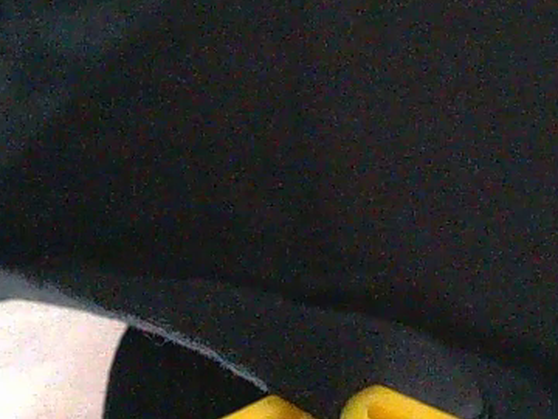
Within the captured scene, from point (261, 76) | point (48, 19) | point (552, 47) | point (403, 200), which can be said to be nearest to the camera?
point (48, 19)

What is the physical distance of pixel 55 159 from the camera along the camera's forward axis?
10.20 inches

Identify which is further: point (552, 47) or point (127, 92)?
point (552, 47)

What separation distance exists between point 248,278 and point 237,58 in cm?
10.1

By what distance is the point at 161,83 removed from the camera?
27.0 centimetres

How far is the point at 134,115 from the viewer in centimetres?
26.7

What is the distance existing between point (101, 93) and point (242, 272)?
0.099m

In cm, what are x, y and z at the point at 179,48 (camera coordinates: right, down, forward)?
(-4.4, -7.1, 27.2)

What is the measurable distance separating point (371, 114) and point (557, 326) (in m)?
0.167

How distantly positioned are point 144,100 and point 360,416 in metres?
0.216

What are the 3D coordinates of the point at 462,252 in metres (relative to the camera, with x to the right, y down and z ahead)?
(0.098, 0.023, 0.319)

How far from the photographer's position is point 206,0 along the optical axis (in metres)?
0.275

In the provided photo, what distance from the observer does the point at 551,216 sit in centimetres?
33.7

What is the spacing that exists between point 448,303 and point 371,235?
0.059m

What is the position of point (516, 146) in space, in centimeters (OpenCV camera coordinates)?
(13.3, -3.5, 32.9)

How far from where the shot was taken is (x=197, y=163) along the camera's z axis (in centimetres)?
27.6

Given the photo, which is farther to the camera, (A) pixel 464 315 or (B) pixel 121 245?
(A) pixel 464 315

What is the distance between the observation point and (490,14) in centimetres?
32.2

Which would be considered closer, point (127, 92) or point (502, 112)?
point (127, 92)

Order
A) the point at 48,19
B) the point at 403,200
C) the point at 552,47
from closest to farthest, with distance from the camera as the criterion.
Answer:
the point at 48,19 → the point at 403,200 → the point at 552,47

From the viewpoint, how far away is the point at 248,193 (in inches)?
11.18

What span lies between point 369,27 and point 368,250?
0.112m

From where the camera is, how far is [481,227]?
0.322m
